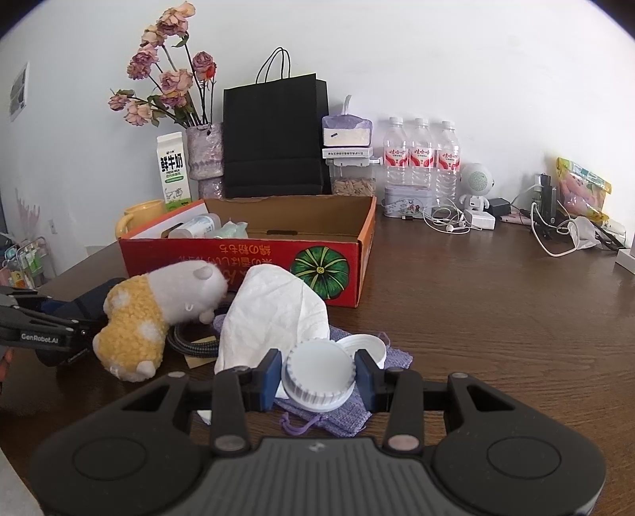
[request] Would you say point [289, 64] is behind point [161, 322], depth-wise, from the camera's view? Return a boolean.
[reply] True
[request] Looking at this photo, what's the depth of point [192, 149]? [cm]
[reply] Close to 66.0 cm.
[request] Which lies at a shorter distance from the camera: point [206, 428] or point [264, 104]?
[reply] The nearer one is point [206, 428].
[request] From where this photo was taken, how far away is point [142, 287]? [cm]
[reply] Approximately 22.5 cm.
[request] What's the camera depth reading for point [491, 205]? [cm]
[reply] Maybe 60.6 cm.
[request] How far is it from point [142, 287] over to point [192, 149]? [cm]
[reply] It comes to 58.9 cm.
